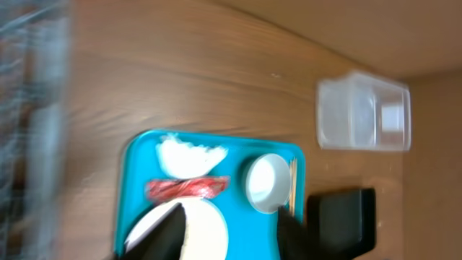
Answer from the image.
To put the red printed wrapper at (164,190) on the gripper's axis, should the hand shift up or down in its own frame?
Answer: down
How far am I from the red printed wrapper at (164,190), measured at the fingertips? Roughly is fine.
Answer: 33 centimeters
